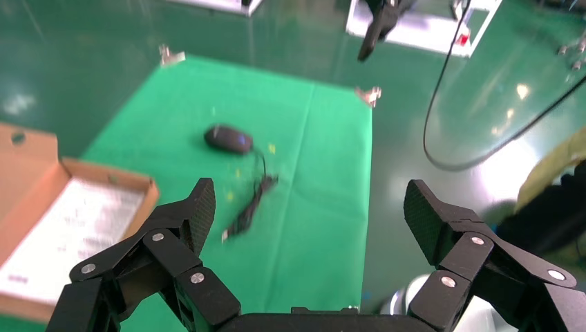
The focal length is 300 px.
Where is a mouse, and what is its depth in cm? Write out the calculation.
Pixel: (227, 138)
Edge pixels: (225, 151), (231, 127)
Size in pixels = √((231 − 225)² + (151 − 127)²) = 25 px
Physical size ≈ 5.4 cm
Distance = focal length × physical size ÷ size in pixels = 300 × 5.4 ÷ 25 = 64.8 cm
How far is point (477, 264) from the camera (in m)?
0.093
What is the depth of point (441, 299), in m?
0.079
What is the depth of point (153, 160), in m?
0.640
